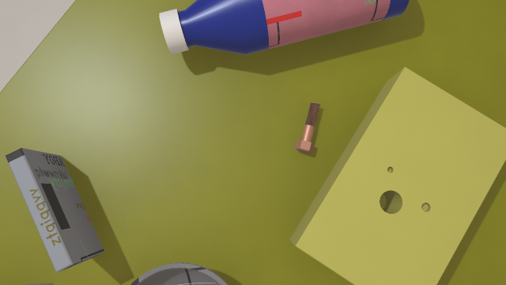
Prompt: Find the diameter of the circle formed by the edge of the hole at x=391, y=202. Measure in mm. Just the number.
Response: 16

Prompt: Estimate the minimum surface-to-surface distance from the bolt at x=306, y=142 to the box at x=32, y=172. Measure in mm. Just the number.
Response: 163

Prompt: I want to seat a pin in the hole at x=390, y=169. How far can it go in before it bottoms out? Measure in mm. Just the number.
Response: 4

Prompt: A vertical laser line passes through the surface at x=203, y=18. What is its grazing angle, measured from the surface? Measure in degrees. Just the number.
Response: 62

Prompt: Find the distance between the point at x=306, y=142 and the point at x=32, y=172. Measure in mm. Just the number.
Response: 187

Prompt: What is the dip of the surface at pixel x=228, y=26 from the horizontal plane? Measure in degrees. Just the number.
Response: 44

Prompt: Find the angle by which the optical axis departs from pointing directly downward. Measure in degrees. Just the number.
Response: 8

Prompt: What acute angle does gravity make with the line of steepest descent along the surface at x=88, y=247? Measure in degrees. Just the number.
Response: 0

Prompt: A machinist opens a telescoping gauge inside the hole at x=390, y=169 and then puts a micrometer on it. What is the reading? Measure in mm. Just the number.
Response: 4

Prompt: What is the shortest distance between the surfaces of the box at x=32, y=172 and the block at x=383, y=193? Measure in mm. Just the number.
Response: 140

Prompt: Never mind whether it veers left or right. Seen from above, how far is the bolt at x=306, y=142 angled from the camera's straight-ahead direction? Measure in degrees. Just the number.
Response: 11

